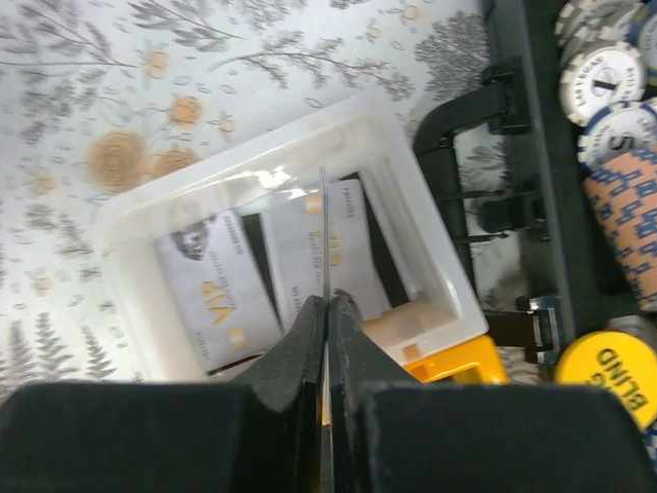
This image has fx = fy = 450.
| depth to point (610,225) (inches) | 8.3 |
| distance camera to point (218,160) (inches) | 8.0 |
| closest between point (370,180) and point (505,104) | point (505,104) |
| point (610,225) / point (218,160) distance (inches) | 7.4 |
| depth to point (175,228) (inches) | 10.8 |
| distance between point (22,364) and point (127,259) (inches) | 4.5 |
